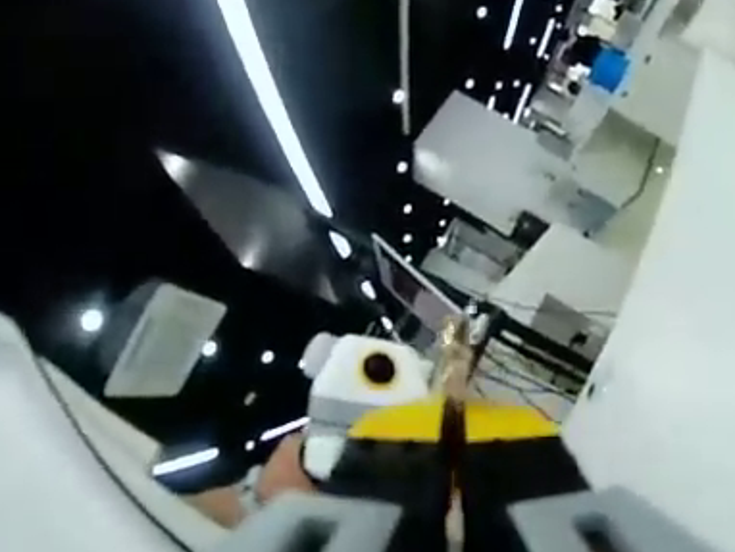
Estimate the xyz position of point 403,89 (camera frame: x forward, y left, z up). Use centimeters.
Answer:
(388.3, -31.8, 193.5)

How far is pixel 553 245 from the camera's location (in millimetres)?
1957

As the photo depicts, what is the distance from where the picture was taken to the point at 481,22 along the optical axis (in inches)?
162.13

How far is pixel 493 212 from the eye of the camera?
186.12 inches

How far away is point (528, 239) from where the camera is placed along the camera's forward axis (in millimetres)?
4565

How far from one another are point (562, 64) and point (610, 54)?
8.375 ft

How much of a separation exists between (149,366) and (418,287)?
253.8 centimetres

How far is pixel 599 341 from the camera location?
1.91 m

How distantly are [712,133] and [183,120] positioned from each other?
267.1 centimetres

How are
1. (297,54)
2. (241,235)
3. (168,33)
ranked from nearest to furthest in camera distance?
(241,235) < (168,33) < (297,54)

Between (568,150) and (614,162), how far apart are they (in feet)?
1.62

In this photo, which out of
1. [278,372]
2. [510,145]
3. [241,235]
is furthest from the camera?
[278,372]

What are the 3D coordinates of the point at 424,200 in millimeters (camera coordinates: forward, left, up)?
(5672, -806, 1074)

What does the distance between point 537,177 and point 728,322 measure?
4403 mm

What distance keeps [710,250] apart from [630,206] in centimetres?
343.4

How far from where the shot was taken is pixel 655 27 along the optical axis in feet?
5.93

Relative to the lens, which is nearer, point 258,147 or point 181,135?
point 181,135

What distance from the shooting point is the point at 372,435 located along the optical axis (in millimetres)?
90

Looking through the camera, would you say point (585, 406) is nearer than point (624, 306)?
Yes

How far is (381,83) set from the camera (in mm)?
3703

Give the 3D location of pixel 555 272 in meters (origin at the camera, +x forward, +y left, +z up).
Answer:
(1.921, -0.958, 0.003)

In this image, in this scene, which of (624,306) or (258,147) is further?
(258,147)

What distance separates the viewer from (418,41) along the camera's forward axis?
3611mm
